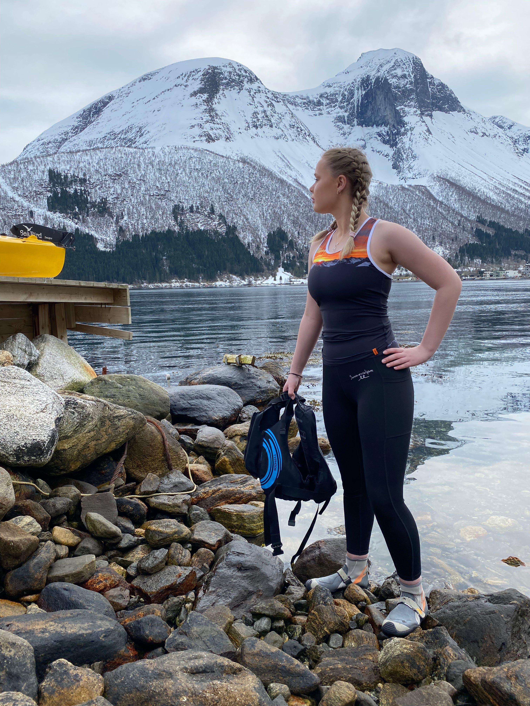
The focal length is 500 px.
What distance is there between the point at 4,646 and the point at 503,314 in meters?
33.7

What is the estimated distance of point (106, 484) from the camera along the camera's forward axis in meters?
4.79

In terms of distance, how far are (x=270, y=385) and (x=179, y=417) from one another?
3.08 m

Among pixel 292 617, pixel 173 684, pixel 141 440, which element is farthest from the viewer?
pixel 141 440

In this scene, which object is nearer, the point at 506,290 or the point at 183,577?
the point at 183,577

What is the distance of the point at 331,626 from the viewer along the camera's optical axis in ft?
9.95

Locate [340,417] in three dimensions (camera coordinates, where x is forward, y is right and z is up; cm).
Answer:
(306, 47, -40)

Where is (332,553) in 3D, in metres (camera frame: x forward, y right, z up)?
(3.82, 0.52, -1.54)

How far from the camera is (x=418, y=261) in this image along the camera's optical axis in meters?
2.66

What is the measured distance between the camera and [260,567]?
11.6 feet

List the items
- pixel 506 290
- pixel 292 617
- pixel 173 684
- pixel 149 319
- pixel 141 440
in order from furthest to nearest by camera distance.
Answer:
pixel 506 290 > pixel 149 319 > pixel 141 440 > pixel 292 617 > pixel 173 684

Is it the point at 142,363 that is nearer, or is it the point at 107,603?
the point at 107,603

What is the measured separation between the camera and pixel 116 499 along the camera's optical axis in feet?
14.4

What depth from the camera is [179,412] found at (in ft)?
26.6

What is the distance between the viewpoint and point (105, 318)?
9.00 meters

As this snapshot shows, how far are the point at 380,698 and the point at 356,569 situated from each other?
0.99 metres

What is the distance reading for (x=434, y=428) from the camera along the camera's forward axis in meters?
7.93

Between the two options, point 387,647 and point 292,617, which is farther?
point 292,617

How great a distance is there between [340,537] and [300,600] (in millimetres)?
789

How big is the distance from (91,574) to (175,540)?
74 cm

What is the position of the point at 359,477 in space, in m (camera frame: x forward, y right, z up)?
(3.20, 0.61, -0.81)

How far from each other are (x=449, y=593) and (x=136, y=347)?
64.1 feet

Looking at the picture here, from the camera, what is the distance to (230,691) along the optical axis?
212 cm
